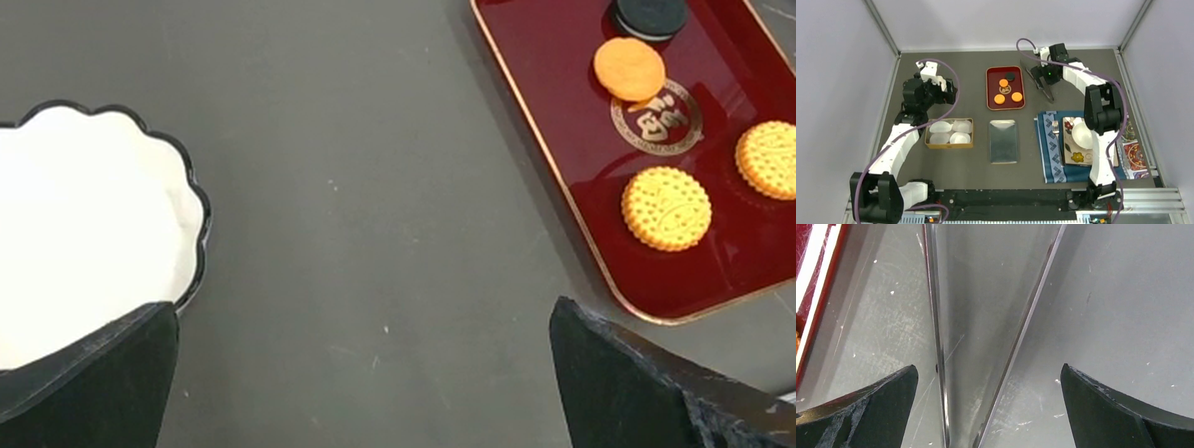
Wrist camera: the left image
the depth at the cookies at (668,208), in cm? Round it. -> 35 centimetres
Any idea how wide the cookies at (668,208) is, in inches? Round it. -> 2 inches
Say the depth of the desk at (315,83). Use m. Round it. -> 0.39 metres
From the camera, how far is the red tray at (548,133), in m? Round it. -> 0.38 metres
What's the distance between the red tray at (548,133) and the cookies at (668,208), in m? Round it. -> 0.08 metres
